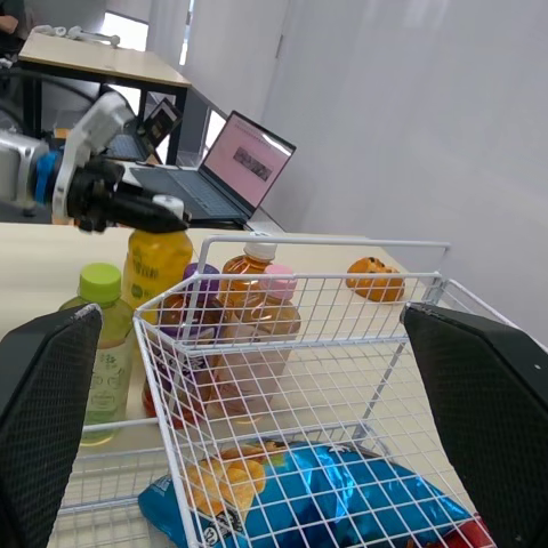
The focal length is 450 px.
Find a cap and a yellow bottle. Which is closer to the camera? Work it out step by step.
Cap: at (98, 276), depth ≈ 32.7 cm
Yellow bottle: at (156, 259), depth ≈ 40.5 cm
Comparison: 32.7 < 40.5
Answer: cap
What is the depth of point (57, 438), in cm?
7.5
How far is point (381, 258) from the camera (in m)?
0.811
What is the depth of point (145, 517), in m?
0.322
